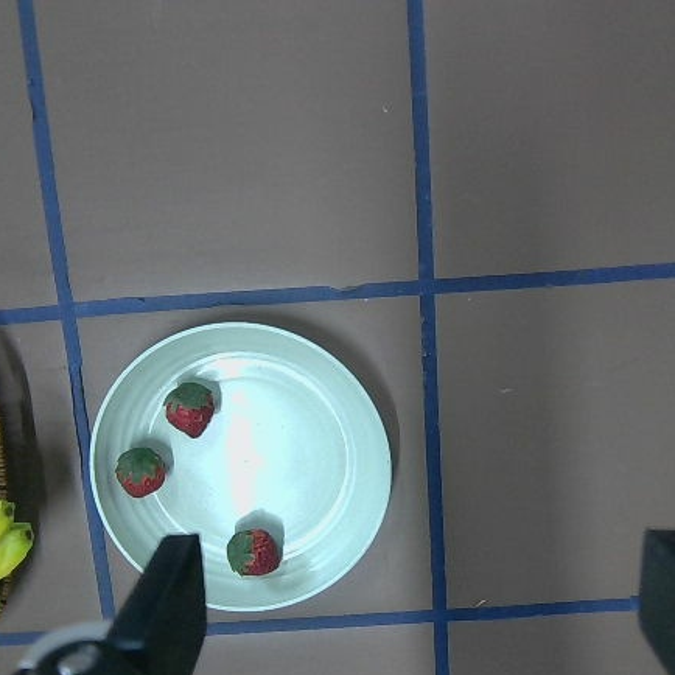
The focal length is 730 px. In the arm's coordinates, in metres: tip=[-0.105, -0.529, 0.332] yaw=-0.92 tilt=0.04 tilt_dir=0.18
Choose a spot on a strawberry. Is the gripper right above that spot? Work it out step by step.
Strawberry: at (254, 552)
Spot straight below the gripper: (389, 343)
Gap right in the picture ≈ -0.093 m
Gap up in the picture ≈ -0.138 m
Picture right, in the arm's axes = (cos(yaw), sin(yaw)) = (cos(-0.92), sin(-0.92)) = (0.606, -0.796)
Picture up, in the arm's axes = (-sin(yaw), cos(yaw)) = (0.796, 0.606)
Move = gap right · picture right + gap up · picture up = -0.093 · (0.606, -0.796) + (-0.138) · (0.796, 0.606) = (-0.166, -0.010) m
Target = tip + move = (-0.105, -0.529) + (-0.166, -0.010) = (-0.271, -0.539) m
Distance to move = √((-0.166)² + (-0.010)²) = 0.166 m
Lined up (within 0.02 m)? 0.166 ≥ 0.02, so no
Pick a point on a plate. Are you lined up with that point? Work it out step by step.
Plate: at (288, 462)
Spot straight below the gripper: (389, 343)
Gap right in the picture ≈ -0.070 m
Gap up in the picture ≈ -0.081 m
Picture right, in the arm's axes = (cos(yaw), sin(yaw)) = (cos(-0.92), sin(-0.92)) = (0.606, -0.796)
Picture up, in the arm's axes = (-sin(yaw), cos(yaw)) = (0.796, 0.606)
Move = gap right · picture right + gap up · picture up = -0.070 · (0.606, -0.796) + (-0.081) · (0.796, 0.606) = (-0.107, 0.007) m
Target = tip + move = (-0.105, -0.529) + (-0.107, 0.007) = (-0.212, -0.522) m
Distance to move = √((-0.107)² + 0.007²) = 0.107 m
Lined up (within 0.02 m)? 0.107 ≥ 0.02, so no
